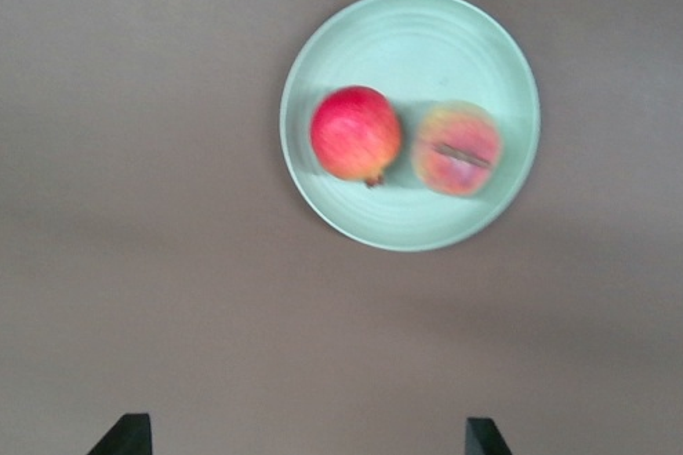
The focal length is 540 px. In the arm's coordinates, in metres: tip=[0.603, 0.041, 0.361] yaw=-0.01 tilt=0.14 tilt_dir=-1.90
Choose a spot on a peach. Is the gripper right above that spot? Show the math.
Peach: pixel (457, 146)
Going straight down, the gripper lands at: (349, 208)
Gap right in the image: about 0.089 m
Gap up in the image: about 0.062 m
Image right, in the arm's axes = (cos(yaw), sin(yaw)) = (cos(-0.01), sin(-0.01)) = (1.000, -0.010)
Image up, in the arm's axes = (-sin(yaw), cos(yaw)) = (0.010, 1.000)
Move = gap right * image right + gap up * image up = 0.089 * (1.000, -0.010) + 0.062 * (0.010, 1.000) = (0.090, 0.061) m
Goal = tip + move = (0.603, 0.041) + (0.090, 0.061) = (0.693, 0.102) m
Distance to move = sqrt(0.090^2 + 0.061^2) = 0.109 m
Lined up (within 0.02 m)? 0.109 >= 0.02, so no
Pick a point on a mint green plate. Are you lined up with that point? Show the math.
Mint green plate: pixel (425, 47)
Going straight down, the gripper lands at: (349, 208)
Gap right in the image: about 0.069 m
Gap up in the image: about 0.144 m
Image right, in the arm's axes = (cos(yaw), sin(yaw)) = (cos(-0.01), sin(-0.01)) = (1.000, -0.010)
Image up, in the arm's axes = (-sin(yaw), cos(yaw)) = (0.010, 1.000)
Move = gap right * image right + gap up * image up = 0.069 * (1.000, -0.010) + 0.144 * (0.010, 1.000) = (0.070, 0.143) m
Goal = tip + move = (0.603, 0.041) + (0.070, 0.143) = (0.673, 0.184) m
Distance to move = sqrt(0.070^2 + 0.143^2) = 0.159 m
Lined up (within 0.02 m)? 0.159 >= 0.02, so no
